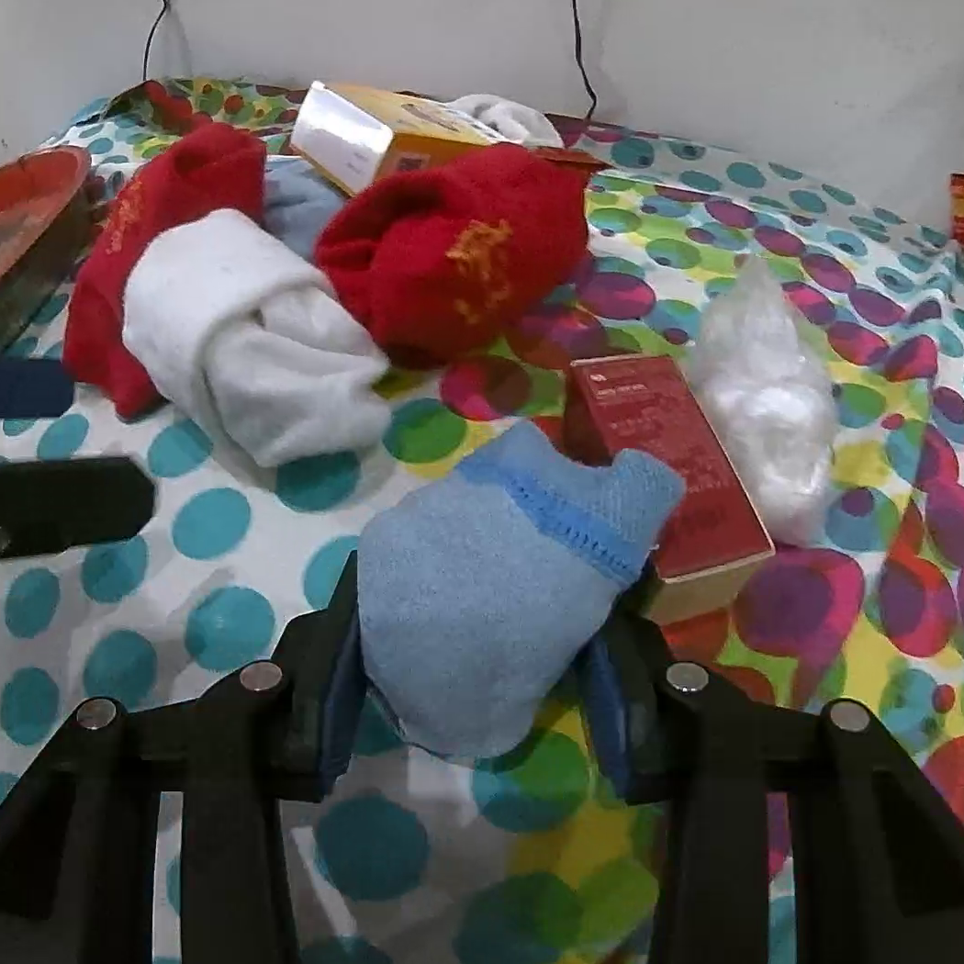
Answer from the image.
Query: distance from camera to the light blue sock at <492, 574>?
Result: 0.088 m from the camera.
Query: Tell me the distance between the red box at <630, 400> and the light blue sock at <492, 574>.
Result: Around 0.059 m, point to point.
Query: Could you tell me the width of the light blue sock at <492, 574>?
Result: Maybe 0.040 m.
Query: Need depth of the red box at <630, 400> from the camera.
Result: It's 0.126 m away.
